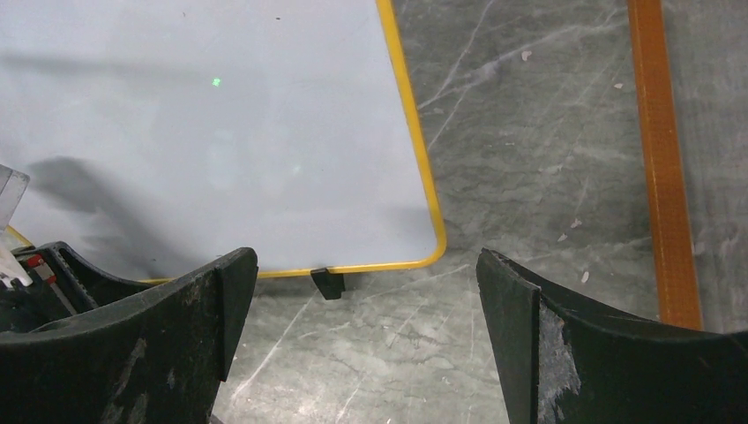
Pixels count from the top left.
1. what's the side-to-side gap from the fingers to the whiteboard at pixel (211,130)
Give it in millimetres.
92 mm left
2. how far till the fingertips are even with the whiteboard
Give it in millimetres.
94 mm
